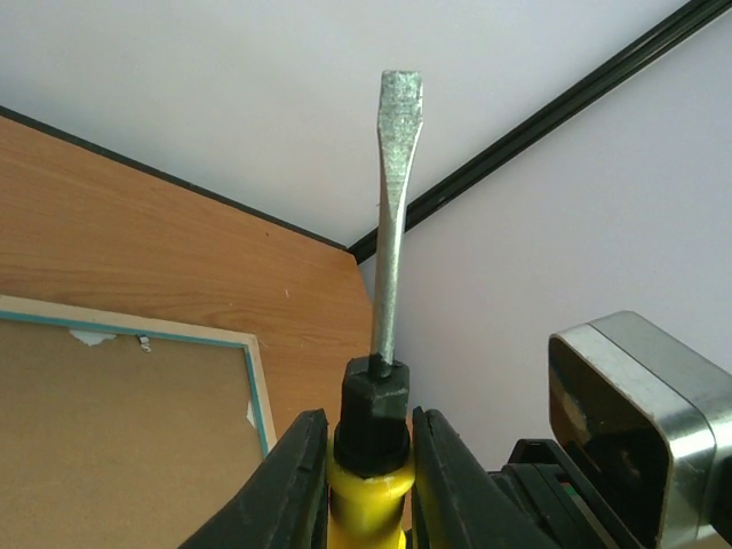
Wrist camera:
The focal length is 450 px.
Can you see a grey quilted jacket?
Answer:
Nope.
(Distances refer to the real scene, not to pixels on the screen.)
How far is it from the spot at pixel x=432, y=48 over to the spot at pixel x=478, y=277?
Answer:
Roughly 35.7 cm in a straight line.
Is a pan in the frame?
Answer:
Nope.
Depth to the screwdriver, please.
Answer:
It's about 8.1 cm away.
